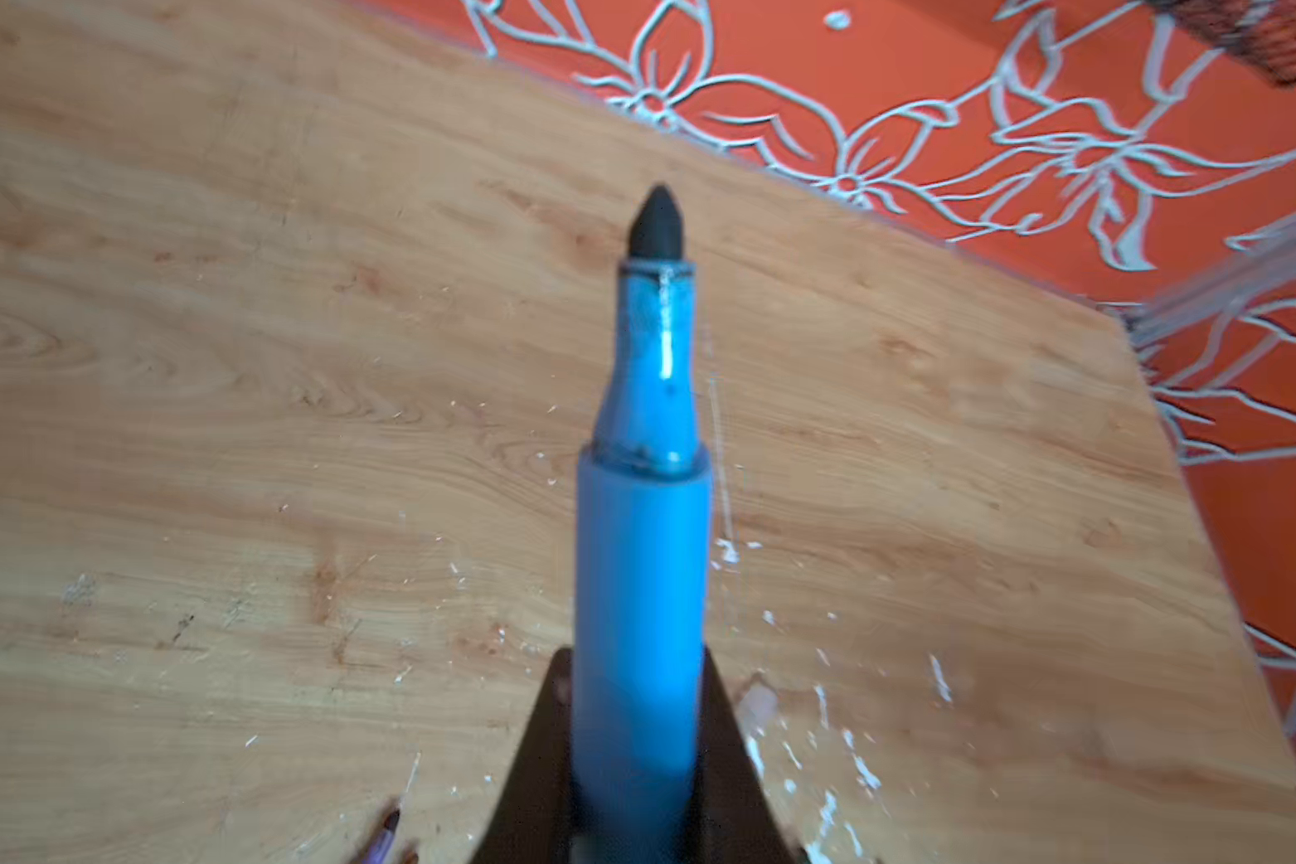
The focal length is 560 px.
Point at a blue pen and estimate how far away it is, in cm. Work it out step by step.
Location: (645, 458)
Opposite edges: (577, 526), (709, 530)
Span in the image = sqrt((709 - 577)**2 + (530 - 526)**2) = 132 px
Real span ~ 1.4 cm
Depth = focal length * real span / span in the image = 560 * 1.4 / 132 = 5.9 cm
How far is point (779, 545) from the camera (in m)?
0.39
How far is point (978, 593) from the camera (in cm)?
43.5
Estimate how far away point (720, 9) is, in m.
0.48
